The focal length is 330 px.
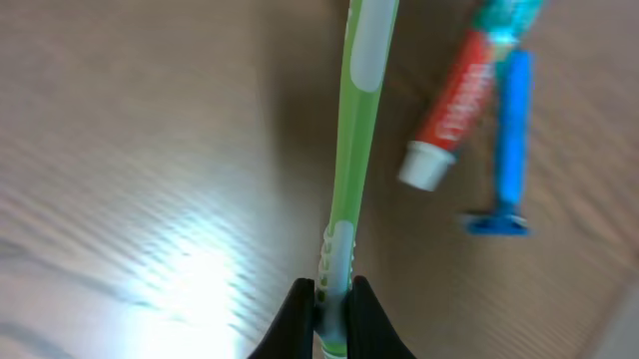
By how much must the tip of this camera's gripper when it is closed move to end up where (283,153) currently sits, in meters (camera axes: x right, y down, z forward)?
(-0.022, -0.050, 0.094)

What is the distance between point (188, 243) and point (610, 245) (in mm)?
289

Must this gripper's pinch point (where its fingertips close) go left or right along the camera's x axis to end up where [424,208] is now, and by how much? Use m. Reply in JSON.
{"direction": "right", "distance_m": 0.066}

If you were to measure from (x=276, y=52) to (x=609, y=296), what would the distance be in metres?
0.291

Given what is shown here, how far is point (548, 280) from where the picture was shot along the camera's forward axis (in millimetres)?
227

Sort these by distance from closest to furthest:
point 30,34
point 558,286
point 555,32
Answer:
point 30,34
point 555,32
point 558,286

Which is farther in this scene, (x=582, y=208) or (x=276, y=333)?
(x=582, y=208)

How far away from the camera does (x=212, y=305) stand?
19.3cm

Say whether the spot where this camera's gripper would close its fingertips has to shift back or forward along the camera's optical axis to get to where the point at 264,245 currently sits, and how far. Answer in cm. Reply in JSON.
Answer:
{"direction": "forward", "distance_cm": 9.8}

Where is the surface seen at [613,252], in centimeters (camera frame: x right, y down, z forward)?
(21.1, 5.2, 23.3)

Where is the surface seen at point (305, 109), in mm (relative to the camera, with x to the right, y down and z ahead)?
(-10, -41, 188)

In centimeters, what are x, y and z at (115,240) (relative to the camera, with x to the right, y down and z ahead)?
(-11.6, 3.4, 18.0)

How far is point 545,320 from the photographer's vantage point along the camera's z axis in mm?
231

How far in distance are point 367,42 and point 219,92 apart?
133 millimetres

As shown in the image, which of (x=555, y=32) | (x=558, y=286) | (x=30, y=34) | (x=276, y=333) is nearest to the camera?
(x=276, y=333)

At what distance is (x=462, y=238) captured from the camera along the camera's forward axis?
213 millimetres

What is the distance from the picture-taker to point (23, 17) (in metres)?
0.162

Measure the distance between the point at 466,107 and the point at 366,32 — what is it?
13.5cm

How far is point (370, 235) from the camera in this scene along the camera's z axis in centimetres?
20.3

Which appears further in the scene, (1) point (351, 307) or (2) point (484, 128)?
(2) point (484, 128)

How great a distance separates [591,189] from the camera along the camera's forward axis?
0.224 meters

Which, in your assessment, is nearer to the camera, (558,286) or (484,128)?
(484,128)

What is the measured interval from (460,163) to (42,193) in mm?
241

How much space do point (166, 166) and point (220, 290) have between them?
0.260ft

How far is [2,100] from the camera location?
0.538 feet

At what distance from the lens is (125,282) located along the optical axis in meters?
0.184

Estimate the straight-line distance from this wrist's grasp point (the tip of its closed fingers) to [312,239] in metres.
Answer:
0.103
